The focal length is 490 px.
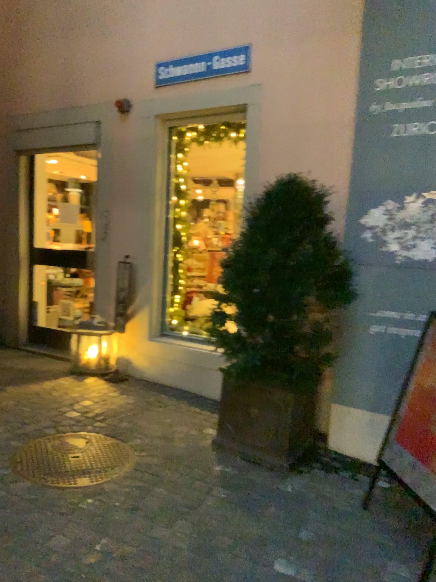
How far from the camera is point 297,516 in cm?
250

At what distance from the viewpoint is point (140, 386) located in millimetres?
4379

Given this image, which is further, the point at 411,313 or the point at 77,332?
the point at 77,332

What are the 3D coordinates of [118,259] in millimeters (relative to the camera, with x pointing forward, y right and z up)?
(4617, -943, 242)

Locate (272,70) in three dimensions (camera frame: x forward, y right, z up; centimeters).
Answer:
(374, 43, 165)

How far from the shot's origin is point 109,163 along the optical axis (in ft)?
15.2

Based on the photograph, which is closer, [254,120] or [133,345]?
[254,120]

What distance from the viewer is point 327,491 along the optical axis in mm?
2805

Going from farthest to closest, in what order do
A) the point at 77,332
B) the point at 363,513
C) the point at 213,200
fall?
the point at 77,332 > the point at 213,200 > the point at 363,513

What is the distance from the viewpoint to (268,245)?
2.86 meters

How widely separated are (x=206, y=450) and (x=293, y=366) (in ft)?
2.78

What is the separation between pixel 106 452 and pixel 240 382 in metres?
0.92

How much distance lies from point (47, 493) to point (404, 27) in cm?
349

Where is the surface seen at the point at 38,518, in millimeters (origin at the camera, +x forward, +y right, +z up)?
(2240, -824, -1078)

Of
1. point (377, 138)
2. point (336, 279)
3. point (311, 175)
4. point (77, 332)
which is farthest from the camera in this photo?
point (77, 332)

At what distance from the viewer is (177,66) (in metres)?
4.23

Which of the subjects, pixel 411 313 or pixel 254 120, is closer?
pixel 411 313

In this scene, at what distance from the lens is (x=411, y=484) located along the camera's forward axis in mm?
2459

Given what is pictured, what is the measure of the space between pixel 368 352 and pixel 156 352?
2.02 metres

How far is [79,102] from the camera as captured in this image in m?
4.68

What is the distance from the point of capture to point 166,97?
4254mm

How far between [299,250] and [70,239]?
269 centimetres

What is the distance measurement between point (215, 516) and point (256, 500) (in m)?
0.29
